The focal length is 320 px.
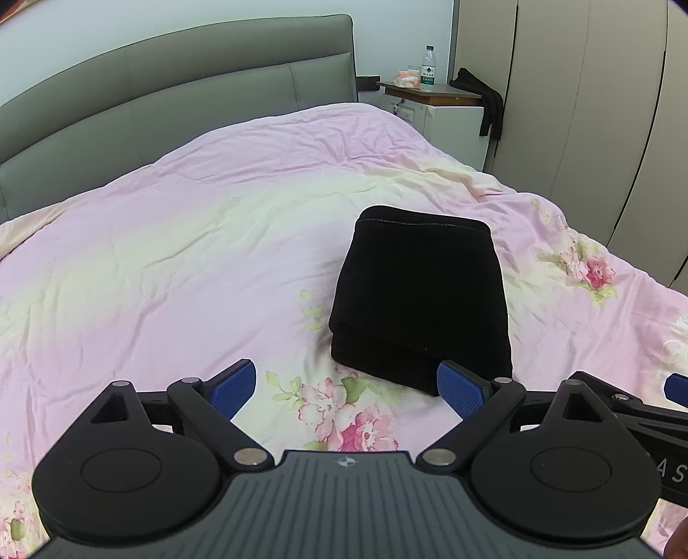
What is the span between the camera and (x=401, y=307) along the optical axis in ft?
1.321

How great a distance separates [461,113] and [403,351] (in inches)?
57.43

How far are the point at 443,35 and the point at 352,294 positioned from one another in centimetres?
197.0

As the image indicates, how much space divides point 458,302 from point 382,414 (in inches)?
6.90

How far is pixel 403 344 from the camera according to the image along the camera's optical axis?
38.1 cm

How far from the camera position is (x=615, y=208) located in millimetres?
1119

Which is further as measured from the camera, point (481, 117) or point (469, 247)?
point (481, 117)

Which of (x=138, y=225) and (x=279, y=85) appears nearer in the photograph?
(x=138, y=225)

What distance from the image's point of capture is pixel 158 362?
0.408 m

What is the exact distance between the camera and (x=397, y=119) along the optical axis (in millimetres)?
1032

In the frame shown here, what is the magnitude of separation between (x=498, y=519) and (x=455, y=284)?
1.316ft

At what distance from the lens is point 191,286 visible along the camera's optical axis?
521 millimetres

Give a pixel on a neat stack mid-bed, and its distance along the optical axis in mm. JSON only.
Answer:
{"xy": [172, 258], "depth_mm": 572}

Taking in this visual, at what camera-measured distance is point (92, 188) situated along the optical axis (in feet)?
2.816

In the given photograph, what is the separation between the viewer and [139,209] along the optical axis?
0.679 metres

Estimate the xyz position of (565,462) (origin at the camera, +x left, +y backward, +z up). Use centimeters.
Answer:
(-4.7, -4.9, -3.8)

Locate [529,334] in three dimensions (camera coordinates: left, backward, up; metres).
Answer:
(-0.298, -0.457, -0.076)

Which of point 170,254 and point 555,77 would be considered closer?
point 170,254
